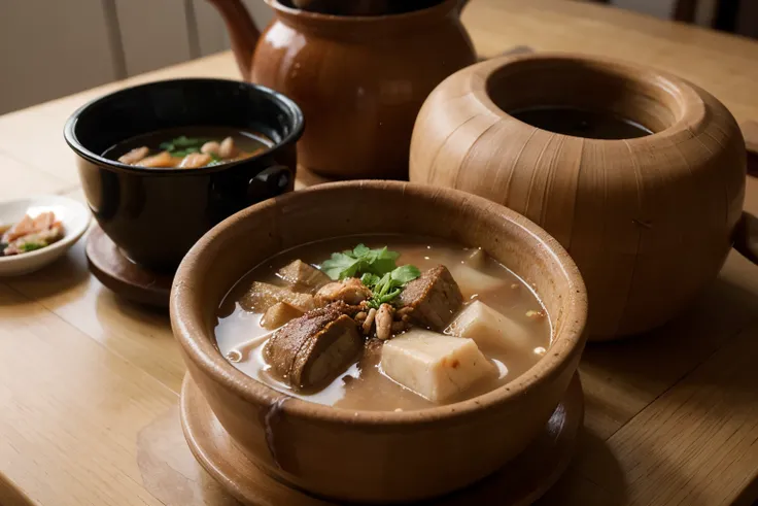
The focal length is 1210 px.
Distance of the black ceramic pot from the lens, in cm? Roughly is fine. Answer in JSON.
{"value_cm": 63}
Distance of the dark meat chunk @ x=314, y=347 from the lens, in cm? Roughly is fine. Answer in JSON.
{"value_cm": 52}
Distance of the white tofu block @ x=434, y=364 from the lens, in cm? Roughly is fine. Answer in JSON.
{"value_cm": 51}
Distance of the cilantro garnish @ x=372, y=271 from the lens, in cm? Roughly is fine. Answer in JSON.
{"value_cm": 59}
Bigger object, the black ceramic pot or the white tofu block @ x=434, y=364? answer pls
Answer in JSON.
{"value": "black ceramic pot"}
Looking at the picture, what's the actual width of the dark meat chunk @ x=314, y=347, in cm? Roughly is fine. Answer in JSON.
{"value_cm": 4}
